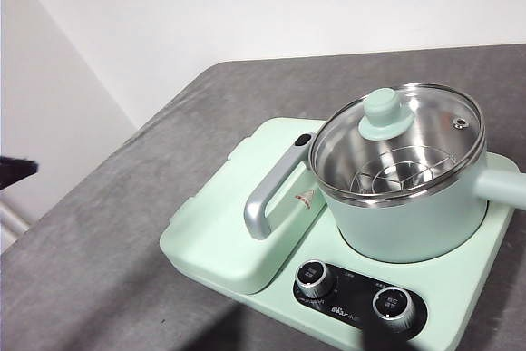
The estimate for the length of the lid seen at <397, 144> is 153 millimeters.
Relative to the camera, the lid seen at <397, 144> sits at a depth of 359 millimeters.
